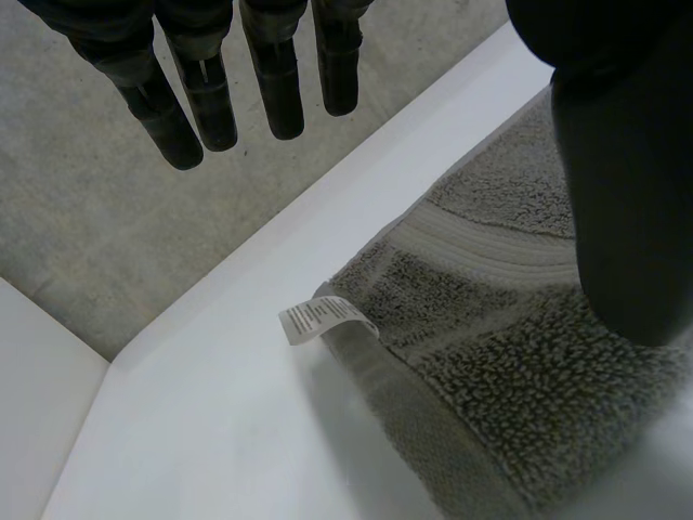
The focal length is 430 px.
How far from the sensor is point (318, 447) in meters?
0.191

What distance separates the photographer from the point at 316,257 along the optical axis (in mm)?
393

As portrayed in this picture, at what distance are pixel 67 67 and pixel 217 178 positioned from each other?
0.224 metres

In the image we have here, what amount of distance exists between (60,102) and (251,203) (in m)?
0.273

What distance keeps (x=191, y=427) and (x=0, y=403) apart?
0.271 meters

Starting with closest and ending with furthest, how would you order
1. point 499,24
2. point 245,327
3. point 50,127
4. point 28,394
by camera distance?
point 245,327 → point 28,394 → point 50,127 → point 499,24

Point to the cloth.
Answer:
(498,359)

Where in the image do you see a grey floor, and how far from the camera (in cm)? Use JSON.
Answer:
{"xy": [97, 248], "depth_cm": 59.7}

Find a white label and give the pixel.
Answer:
[314,316]

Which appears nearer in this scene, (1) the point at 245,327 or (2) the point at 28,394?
(1) the point at 245,327

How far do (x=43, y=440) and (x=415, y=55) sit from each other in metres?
0.698

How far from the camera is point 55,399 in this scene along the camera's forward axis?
0.477 metres

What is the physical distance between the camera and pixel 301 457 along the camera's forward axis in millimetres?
194

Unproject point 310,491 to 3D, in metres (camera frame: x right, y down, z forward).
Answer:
(-0.015, 0.094, 0.175)

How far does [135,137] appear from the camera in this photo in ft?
1.896

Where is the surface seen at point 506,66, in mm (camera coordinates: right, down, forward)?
(185, -229, 492)

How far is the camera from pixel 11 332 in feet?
1.640

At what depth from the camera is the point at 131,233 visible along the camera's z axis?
0.606 metres

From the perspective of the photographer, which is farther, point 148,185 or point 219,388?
point 148,185

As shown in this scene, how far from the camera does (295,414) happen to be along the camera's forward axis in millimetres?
223
